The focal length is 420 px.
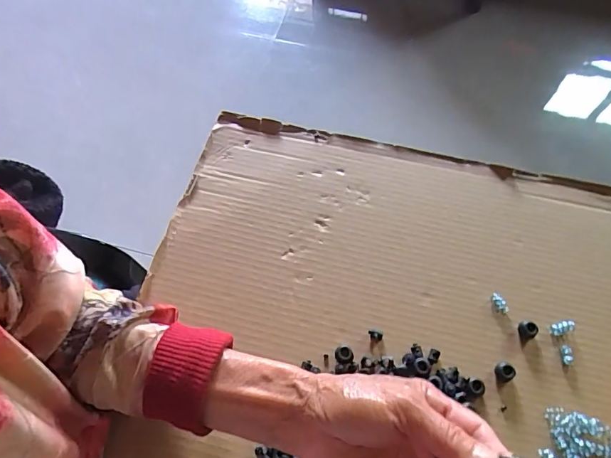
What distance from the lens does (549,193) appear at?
420 millimetres

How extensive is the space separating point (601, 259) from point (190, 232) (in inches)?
15.21

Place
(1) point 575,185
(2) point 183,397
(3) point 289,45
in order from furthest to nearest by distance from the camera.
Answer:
1. (3) point 289,45
2. (1) point 575,185
3. (2) point 183,397

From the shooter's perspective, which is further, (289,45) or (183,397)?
(289,45)

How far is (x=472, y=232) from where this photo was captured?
40.3 centimetres

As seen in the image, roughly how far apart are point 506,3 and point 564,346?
126.6 cm

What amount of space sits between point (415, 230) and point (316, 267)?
0.103 meters

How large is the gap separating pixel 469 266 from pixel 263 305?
0.194 metres

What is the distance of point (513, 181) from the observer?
423 millimetres

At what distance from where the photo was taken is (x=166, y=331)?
0.974ft

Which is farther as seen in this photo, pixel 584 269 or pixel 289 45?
pixel 289 45

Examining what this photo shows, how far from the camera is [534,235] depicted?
40.0 cm

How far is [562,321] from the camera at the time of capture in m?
0.357

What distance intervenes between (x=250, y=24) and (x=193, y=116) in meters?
0.446

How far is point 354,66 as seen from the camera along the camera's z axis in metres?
1.269

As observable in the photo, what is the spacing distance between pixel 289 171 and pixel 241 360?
213 mm

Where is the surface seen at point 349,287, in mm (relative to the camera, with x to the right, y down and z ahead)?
(40, 54, 384)

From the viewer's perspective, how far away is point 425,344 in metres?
0.360

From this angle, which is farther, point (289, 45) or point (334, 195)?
point (289, 45)

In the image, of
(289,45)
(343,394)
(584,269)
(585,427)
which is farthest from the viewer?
(289,45)

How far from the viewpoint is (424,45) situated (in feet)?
4.303

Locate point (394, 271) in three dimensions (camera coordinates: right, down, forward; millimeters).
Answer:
(83, 39, 389)

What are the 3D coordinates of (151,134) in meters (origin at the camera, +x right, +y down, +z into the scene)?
(-0.641, -0.397, 1.780)
